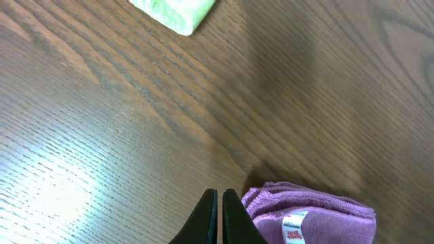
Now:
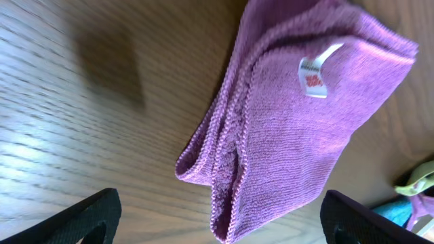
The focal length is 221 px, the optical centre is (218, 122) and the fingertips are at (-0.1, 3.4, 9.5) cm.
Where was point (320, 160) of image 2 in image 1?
out of view
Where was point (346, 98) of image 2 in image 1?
out of view
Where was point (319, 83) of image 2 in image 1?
[298, 236]
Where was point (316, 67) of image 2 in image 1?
[296, 225]
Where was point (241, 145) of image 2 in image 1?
out of view
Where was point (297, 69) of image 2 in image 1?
[280, 226]
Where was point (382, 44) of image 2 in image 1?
[344, 210]
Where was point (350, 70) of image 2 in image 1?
[327, 227]
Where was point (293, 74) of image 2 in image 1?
[277, 229]
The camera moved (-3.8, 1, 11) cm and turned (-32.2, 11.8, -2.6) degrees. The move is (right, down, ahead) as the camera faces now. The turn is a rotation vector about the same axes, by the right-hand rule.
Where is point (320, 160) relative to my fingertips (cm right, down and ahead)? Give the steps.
Match in image 1: out of view, so can't triangulate
Depth: about 19.3 cm
Right of the camera = (x - centre x) * depth / focal length = (320 - 218) * 19.3 / 221 = 8.9 cm
Down from the camera = (y - centre y) * depth / focal length = (160 - 122) * 19.3 / 221 = 3.3 cm
From the fingertips = (right, down, depth) - fingertips = (8.9, 3.3, 19.3) - (-0.1, 3.4, 9.5) = (9.0, -0.1, 9.8) cm
Is that point where the fingertips would close? no
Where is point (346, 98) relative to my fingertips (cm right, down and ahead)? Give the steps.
Match in image 1: out of view, so can't triangulate
Depth: about 18.0 cm
Right of the camera = (x - centre x) * depth / focal length = (346 - 218) * 18.0 / 221 = 10.4 cm
Down from the camera = (y - centre y) * depth / focal length = (98 - 122) * 18.0 / 221 = -2.0 cm
From the fingertips = (right, down, depth) - fingertips = (10.4, -2.0, 18.0) - (-0.1, 3.4, 9.5) = (10.5, -5.4, 8.5) cm
Is that point where the fingertips would close? no
